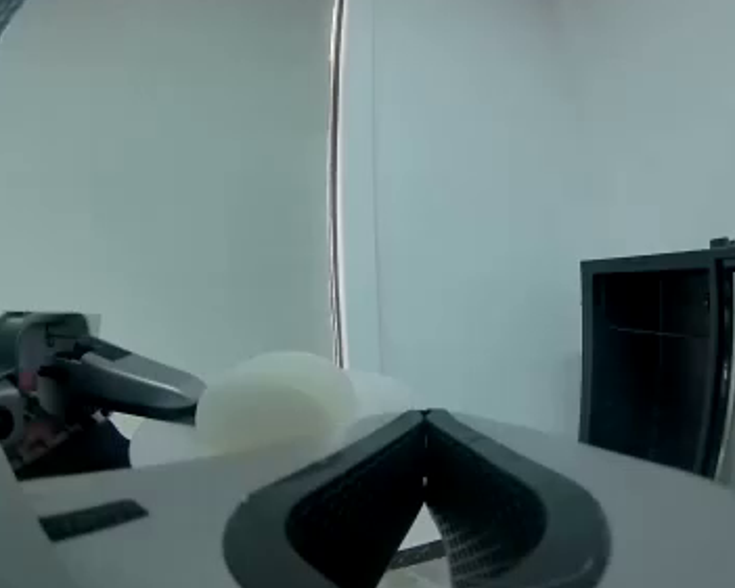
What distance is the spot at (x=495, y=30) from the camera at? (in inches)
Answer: Around 37.5 in
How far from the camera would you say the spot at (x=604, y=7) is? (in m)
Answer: Around 0.754 m
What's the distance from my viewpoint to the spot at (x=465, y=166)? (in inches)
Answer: Around 36.6 in
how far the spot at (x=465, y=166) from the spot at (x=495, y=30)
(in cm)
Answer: Around 67.0 cm
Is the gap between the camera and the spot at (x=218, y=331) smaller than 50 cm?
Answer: No
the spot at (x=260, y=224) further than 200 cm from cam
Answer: No
